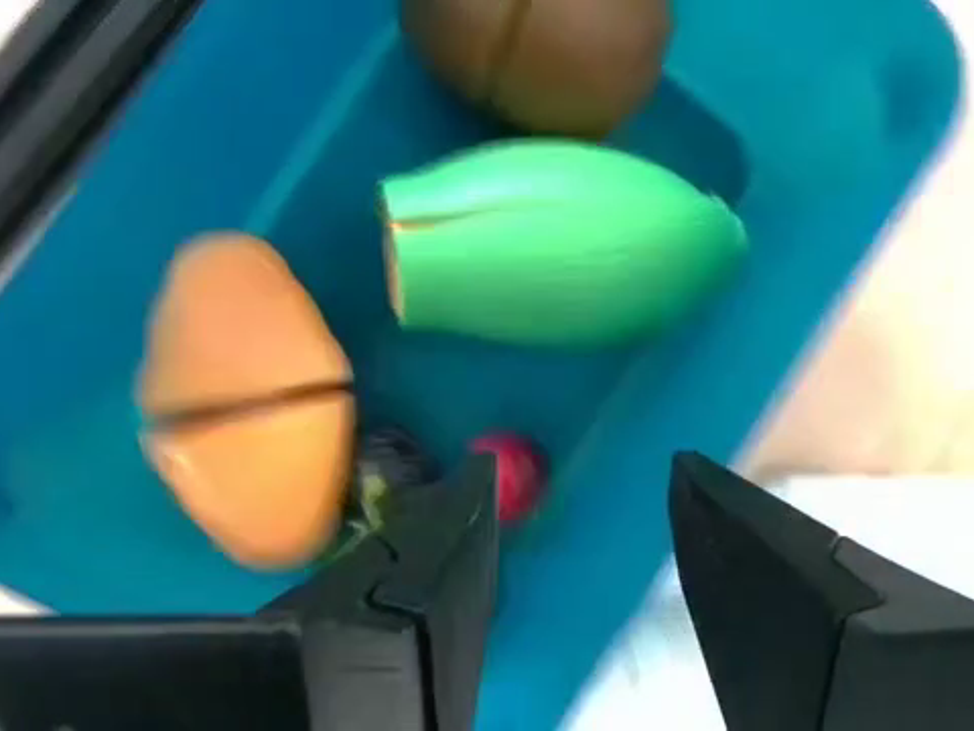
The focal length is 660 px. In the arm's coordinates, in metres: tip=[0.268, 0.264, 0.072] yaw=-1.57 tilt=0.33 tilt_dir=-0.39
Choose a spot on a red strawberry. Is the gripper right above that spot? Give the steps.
Red strawberry: at (516, 472)
Going straight down, the gripper lands at: (535, 423)
Error right in the image: about -0.008 m
Error up in the image: about -0.011 m
Image right, in the arm's axes = (cos(yaw), sin(yaw)) = (cos(-1.57), sin(-1.57)) = (0.001, -1.000)
Image up, in the arm's axes = (-sin(yaw), cos(yaw)) = (1.000, 0.001)
Move = error right * image right + error up * image up = -0.008 * (0.001, -1.000) + (-0.011) * (1.000, 0.001) = (-0.011, 0.008) m
New position = tip + move = (0.268, 0.264) + (-0.011, 0.008) = (0.257, 0.272) m
Distance to move = sqrt((-0.011)^2 + 0.008^2) = 0.014 m
Lined up (within 0.02 m)? 0.014 < 0.02, so yes
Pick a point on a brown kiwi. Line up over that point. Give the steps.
Brown kiwi: at (532, 49)
Going straight down, the gripper lands at: (535, 423)
Error right in the image: about -0.006 m
Error up in the image: about 0.086 m
Image right, in the arm's axes = (cos(yaw), sin(yaw)) = (cos(-1.57), sin(-1.57)) = (0.001, -1.000)
Image up, in the arm's axes = (-sin(yaw), cos(yaw)) = (1.000, 0.001)
Move = error right * image right + error up * image up = -0.006 * (0.001, -1.000) + 0.086 * (1.000, 0.001) = (0.086, 0.006) m
New position = tip + move = (0.268, 0.264) + (0.086, 0.006) = (0.354, 0.270) m
Distance to move = sqrt(0.086^2 + 0.006^2) = 0.086 m
Lined up already (within 0.02 m)? 0.086 >= 0.02, so no
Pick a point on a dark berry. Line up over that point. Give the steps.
Dark berry: at (380, 468)
Going straight down, the gripper lands at: (535, 423)
Error right in the image: about -0.042 m
Error up in the image: about -0.007 m
Image right, in the arm's axes = (cos(yaw), sin(yaw)) = (cos(-1.57), sin(-1.57)) = (0.001, -1.000)
Image up, in the arm's axes = (-sin(yaw), cos(yaw)) = (1.000, 0.001)
Move = error right * image right + error up * image up = -0.042 * (0.001, -1.000) + (-0.007) * (1.000, 0.001) = (-0.007, 0.042) m
New position = tip + move = (0.268, 0.264) + (-0.007, 0.042) = (0.261, 0.306) m
Distance to move = sqrt((-0.007)^2 + 0.042^2) = 0.043 m
Lined up already (within 0.02 m)? 0.043 >= 0.02, so no
